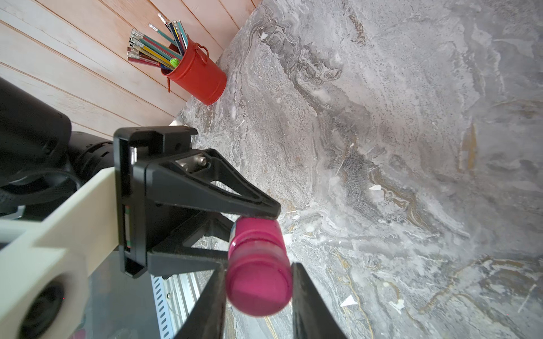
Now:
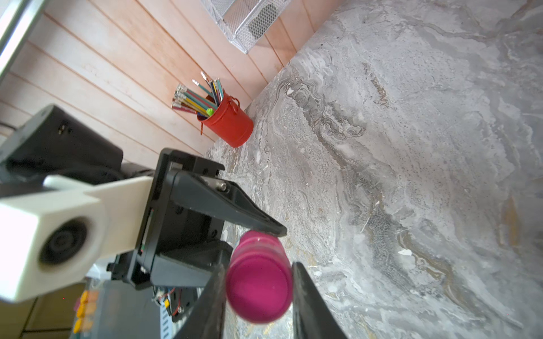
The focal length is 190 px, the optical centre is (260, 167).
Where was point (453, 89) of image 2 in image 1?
[430, 18]
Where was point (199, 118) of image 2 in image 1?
[164, 71]
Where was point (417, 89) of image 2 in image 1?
[395, 21]
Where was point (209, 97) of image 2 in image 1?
[172, 47]
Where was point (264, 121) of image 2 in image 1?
[238, 72]
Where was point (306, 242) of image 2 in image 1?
[285, 191]
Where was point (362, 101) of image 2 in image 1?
[339, 40]
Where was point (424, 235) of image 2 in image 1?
[393, 170]
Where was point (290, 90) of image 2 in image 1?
[264, 34]
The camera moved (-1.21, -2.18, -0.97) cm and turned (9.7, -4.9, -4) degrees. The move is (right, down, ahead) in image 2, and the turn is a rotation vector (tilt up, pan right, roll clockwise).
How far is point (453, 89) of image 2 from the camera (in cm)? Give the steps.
Match in image 1: (430, 18)
Lens distortion: small, but non-square pixels can throw off triangulation
Depth: about 26.9 cm
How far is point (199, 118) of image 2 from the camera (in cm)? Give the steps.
Match in image 1: (164, 71)
Lens distortion: small, but non-square pixels can throw off triangulation
Depth: about 47.7 cm
